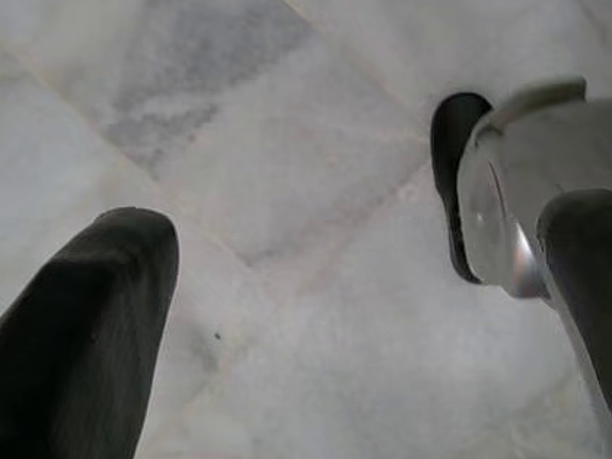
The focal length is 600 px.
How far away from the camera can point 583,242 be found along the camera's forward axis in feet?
0.291

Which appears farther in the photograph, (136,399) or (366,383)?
(366,383)

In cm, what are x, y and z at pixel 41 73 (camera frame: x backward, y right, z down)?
(-66.1, -29.3, -17.3)

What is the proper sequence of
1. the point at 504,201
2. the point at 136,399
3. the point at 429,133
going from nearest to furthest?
the point at 136,399
the point at 504,201
the point at 429,133

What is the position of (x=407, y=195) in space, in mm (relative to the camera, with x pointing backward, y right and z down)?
(-619, 107, -35)

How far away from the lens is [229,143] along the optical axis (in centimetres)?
64.4

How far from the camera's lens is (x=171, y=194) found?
668 mm

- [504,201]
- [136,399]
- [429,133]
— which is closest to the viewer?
[136,399]

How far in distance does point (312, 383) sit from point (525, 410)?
0.233 meters

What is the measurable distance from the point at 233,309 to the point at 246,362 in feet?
0.202

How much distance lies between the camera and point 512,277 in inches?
9.85

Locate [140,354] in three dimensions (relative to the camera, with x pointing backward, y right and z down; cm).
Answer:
(-8.3, -2.2, 1.7)

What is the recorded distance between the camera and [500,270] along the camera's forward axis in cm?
25.9

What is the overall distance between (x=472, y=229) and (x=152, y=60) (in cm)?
45.7

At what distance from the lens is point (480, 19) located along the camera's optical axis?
22.48 inches

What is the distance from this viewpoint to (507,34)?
1.870 feet

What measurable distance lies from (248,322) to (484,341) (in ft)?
0.842

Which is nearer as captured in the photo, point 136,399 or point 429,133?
point 136,399

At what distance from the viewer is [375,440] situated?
26.28 inches

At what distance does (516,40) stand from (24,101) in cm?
53.8

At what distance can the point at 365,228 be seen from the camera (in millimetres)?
636

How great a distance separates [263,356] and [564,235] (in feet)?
1.977

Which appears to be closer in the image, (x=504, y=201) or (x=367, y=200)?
(x=504, y=201)
